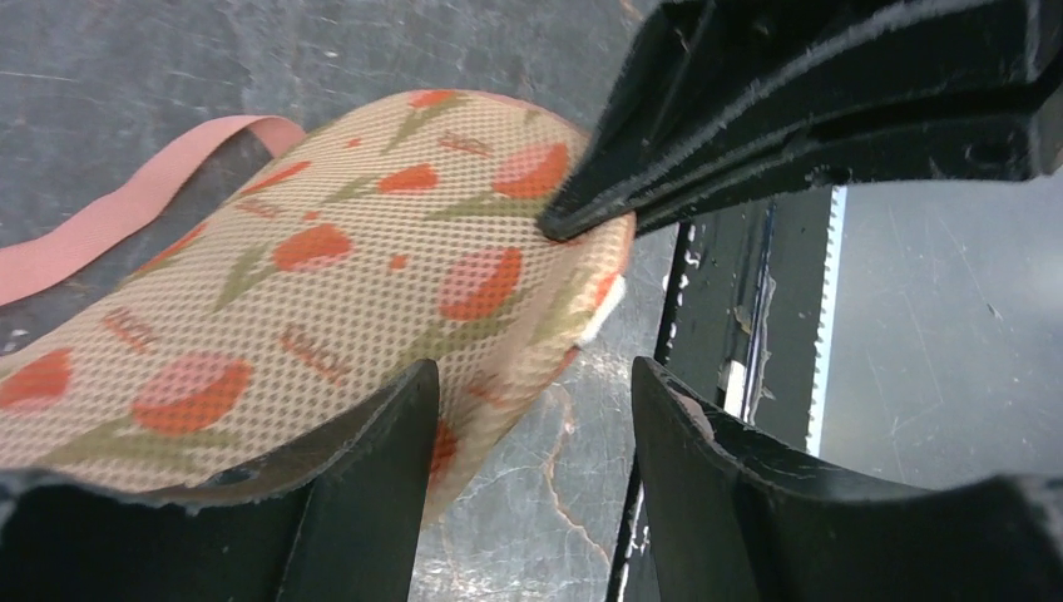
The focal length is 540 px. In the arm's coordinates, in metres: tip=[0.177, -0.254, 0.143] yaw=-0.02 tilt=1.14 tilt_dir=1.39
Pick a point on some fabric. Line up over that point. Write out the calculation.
Fabric: pixel (370, 262)
Where the gripper would land: (533, 370)
Gap right in the picture ≈ -0.044 m
Gap up in the picture ≈ 0.034 m
Picture right, in the arm's axes = (cos(yaw), sin(yaw)) = (cos(-0.02), sin(-0.02)) = (1.000, -0.020)
Picture up, in the arm's axes = (-sin(yaw), cos(yaw)) = (0.020, 1.000)
Move = gap right × picture right + gap up × picture up = -0.044 × (1.000, -0.020) + 0.034 × (0.020, 1.000) = (-0.043, 0.035) m
New position = tip + move = (0.177, -0.254) + (-0.043, 0.035) = (0.134, -0.219) m
Length of the move = √((-0.043)² + 0.035²) = 0.055 m
Lined up before the move (within 0.02 m)? 0.055 ≥ 0.02, so no
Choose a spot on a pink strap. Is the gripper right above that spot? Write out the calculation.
Pink strap: pixel (41, 260)
Where the gripper would land: (533, 370)
Gap right in the picture ≈ -0.171 m
Gap up in the picture ≈ 0.054 m
Picture right, in the arm's axes = (cos(yaw), sin(yaw)) = (cos(-0.02), sin(-0.02)) = (1.000, -0.020)
Picture up, in the arm's axes = (-sin(yaw), cos(yaw)) = (0.020, 1.000)
Move = gap right × picture right + gap up × picture up = -0.171 × (1.000, -0.020) + 0.054 × (0.020, 1.000) = (-0.170, 0.057) m
New position = tip + move = (0.177, -0.254) + (-0.170, 0.057) = (0.007, -0.197) m
Length of the move = √((-0.170)² + 0.057²) = 0.179 m
Lined up (within 0.02 m)? 0.179 ≥ 0.02, so no
